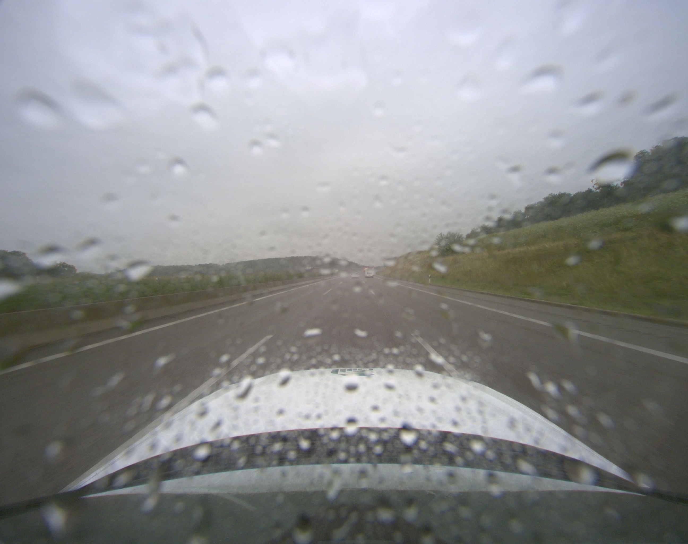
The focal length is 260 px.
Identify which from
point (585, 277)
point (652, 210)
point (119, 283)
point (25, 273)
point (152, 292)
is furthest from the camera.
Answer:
point (652, 210)

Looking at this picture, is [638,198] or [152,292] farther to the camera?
[638,198]

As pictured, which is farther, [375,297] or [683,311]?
[375,297]

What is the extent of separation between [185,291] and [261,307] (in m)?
3.36

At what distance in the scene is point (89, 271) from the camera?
7325 mm

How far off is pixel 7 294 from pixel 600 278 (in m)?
21.8

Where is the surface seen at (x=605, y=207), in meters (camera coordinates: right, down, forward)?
(31.66, -7.68, 31.79)

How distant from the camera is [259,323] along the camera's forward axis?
7.96 m

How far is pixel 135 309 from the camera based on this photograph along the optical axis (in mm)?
8367

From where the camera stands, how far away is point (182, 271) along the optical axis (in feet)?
39.5

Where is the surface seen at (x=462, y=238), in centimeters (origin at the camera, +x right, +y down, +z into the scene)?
(2343, -655, 5290)

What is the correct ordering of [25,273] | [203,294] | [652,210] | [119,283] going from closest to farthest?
[25,273]
[119,283]
[203,294]
[652,210]

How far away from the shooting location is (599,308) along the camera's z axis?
931cm

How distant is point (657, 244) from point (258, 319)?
18.5 meters

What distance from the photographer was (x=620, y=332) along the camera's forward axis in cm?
603

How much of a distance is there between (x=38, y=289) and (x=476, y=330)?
1079cm

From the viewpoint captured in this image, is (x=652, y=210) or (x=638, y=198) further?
(x=638, y=198)

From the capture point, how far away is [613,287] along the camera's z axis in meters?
11.9

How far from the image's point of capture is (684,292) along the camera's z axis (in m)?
9.28

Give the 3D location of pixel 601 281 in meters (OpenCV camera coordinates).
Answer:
(12.48, 0.52, 12.74)

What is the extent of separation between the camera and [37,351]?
17.7 ft

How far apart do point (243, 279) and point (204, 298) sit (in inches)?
233

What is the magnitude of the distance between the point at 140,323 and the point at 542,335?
1128 centimetres
